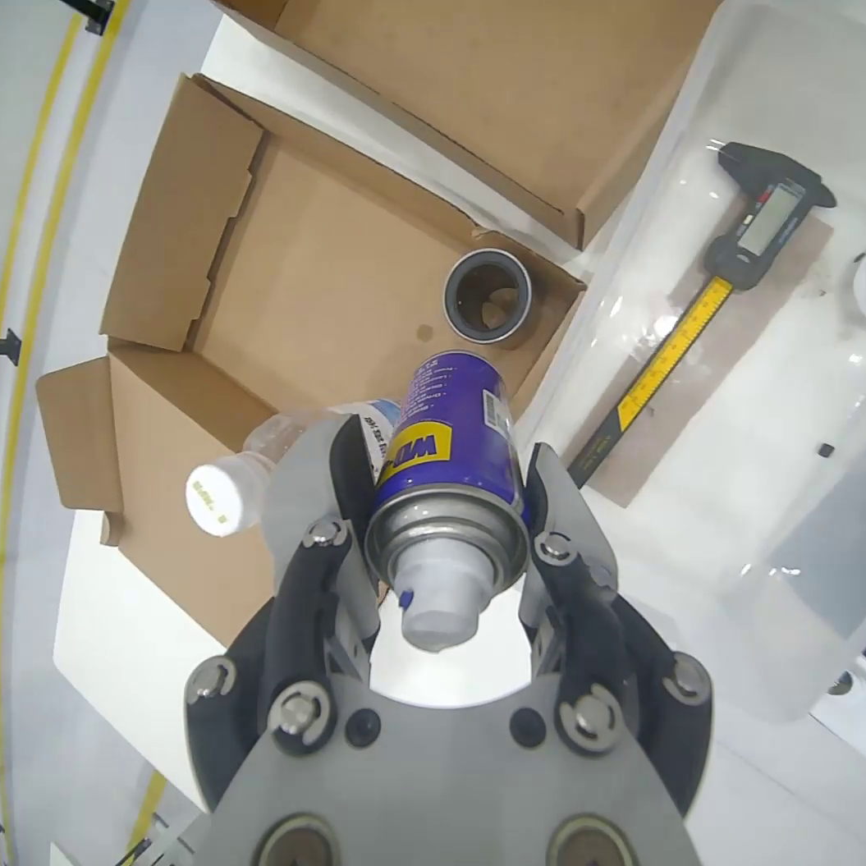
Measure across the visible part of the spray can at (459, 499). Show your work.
Actual span: about 3.9 cm
Edges: (376, 507), (522, 493)
Apparent span = sqrt((522 - 376)^2 + (507 - 493)^2) = 147 px
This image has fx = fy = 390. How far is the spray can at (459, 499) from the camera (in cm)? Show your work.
Distance = focal length * actual span / apparent span = 390 * 3.9 / 147 = 10.3 cm
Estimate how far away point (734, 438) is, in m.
0.254
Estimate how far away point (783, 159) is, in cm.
20.9
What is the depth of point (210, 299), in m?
0.351
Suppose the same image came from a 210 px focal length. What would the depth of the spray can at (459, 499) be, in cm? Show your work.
Distance = focal length * actual span / apparent span = 210 * 3.9 / 147 = 5.6 cm
